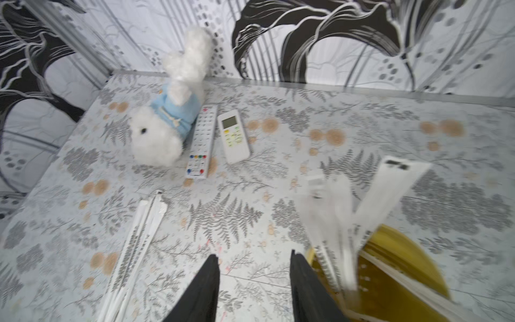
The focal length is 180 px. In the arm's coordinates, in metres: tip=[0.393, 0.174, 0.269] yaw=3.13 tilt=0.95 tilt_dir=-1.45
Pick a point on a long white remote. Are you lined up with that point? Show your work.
Long white remote: pixel (202, 142)
Going straight down, the gripper lands at: (282, 262)
Offset right in the image ≈ -0.170 m
Offset up in the image ≈ 0.229 m
Image right, in the arm's axes = (cos(yaw), sin(yaw)) = (cos(3.13), sin(3.13)) = (-1.000, 0.012)
Image up, in the arm's axes = (-sin(yaw), cos(yaw)) = (-0.012, -1.000)
Move = offset right × image right + offset up × image up = -0.170 × (-1.000, 0.012) + 0.229 × (-0.012, -1.000) = (0.167, -0.231) m
New position = tip + move = (0.393, 0.174) + (0.167, -0.231) = (0.560, -0.057) m
Distance to move = √(0.167² + (-0.231)²) = 0.285 m
Lined up (within 0.02 m)? 0.285 ≥ 0.02, so no
